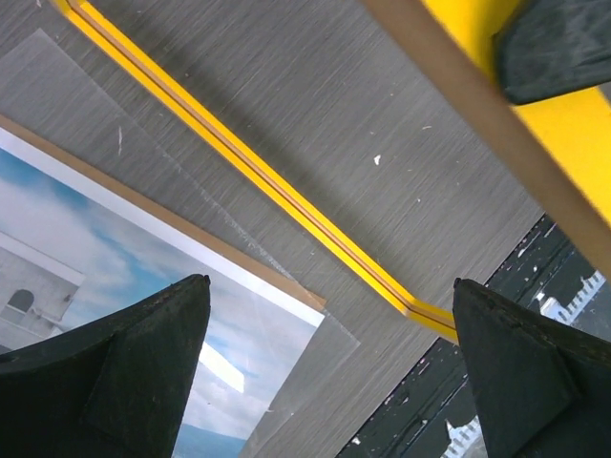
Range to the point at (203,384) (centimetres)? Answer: 40.6
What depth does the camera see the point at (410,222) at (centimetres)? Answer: 43.4
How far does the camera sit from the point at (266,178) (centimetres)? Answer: 39.8
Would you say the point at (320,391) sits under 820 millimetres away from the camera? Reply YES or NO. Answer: YES
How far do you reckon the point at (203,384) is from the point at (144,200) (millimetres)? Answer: 183
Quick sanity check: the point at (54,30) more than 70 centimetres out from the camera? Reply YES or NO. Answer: NO
